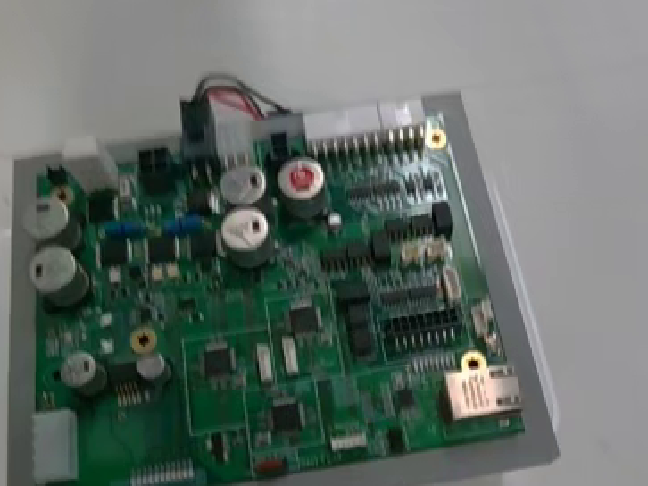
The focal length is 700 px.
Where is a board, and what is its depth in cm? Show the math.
Location: (388, 317)
Edges: (36, 339), (480, 265)
Apparent size = √((480 − 36)² + (339 − 265)²) = 450 px
Real size ≈ 16.9 cm
Depth = focal length × real size / apparent size = 700 × 16.9 / 450 = 26.3 cm
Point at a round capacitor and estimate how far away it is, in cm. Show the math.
Location: (245, 236)
Edges: (247, 208), (247, 267)
Apparent size = 267 − 208 = 59 px
Real size ≈ 2.2 cm
Depth = focal length × real size / apparent size = 700 × 2.2 / 59 = 26.1 cm
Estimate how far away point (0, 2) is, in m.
0.528
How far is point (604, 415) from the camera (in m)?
0.397
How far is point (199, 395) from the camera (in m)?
0.253
